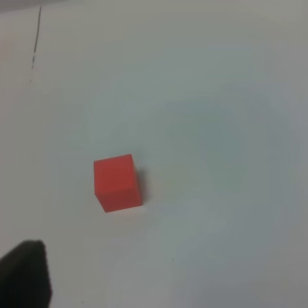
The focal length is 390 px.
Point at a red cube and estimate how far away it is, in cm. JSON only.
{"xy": [116, 182], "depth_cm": 37.3}
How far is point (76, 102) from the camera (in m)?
0.515
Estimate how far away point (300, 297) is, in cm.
33.2
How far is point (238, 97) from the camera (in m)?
0.492
